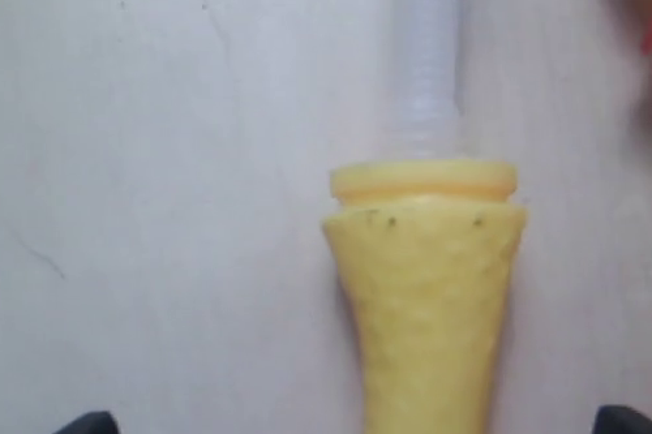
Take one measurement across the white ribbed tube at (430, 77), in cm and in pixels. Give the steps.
Actual size: about 1.5 cm
Edge pixels: (393, 77), (457, 78)
Size in the image = sqrt((457 - 393)^2 + (78 - 77)^2) = 64 px
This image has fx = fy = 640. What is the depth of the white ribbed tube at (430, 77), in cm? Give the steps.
Distance from the camera = focal length * actual size / size in the image = 640 * 1.5 / 64 = 15.0 cm
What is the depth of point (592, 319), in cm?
14.6
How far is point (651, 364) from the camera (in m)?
0.146
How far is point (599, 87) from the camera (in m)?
0.149
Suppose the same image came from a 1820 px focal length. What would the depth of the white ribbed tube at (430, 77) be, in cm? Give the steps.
Distance from the camera = focal length * actual size / size in the image = 1820 * 1.5 / 64 = 42.7 cm
